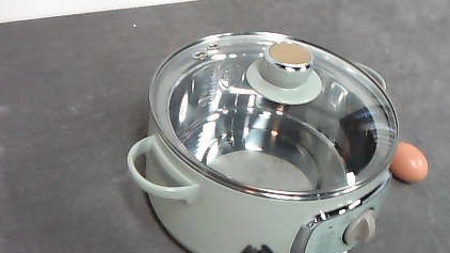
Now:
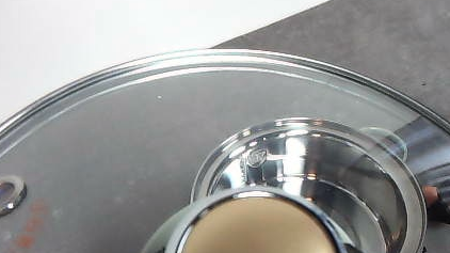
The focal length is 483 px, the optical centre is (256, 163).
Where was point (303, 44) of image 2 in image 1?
[289, 14]
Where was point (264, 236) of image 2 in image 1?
moved
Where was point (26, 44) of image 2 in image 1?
out of view
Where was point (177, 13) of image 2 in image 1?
out of view
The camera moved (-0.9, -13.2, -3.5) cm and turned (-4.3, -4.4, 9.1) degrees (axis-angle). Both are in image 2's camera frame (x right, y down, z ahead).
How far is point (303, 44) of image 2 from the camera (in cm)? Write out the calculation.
Match in image 1: (289, 14)
Lens distortion: small
Without the rotation = (289, 14) rotated by (4.3, 4.4, -9.1) degrees = (300, -34)
Parallax in y = -34 - 44 = -78 px
Pixels from centre = -34 - 163 = -197 px
Depth = (focal length × move down - pixels from centre × move ahead) / parallax = (483 × (-13.2) - (-197) × (-3.5)) / (-78) = (-6375.6 - 689.5) / (-78) = -7065.1 / (-78) = 90.6 cm
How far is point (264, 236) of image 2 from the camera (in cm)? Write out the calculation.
Match in image 1: it moved, so can't triangulate
Depth ≈ 11.0 cm
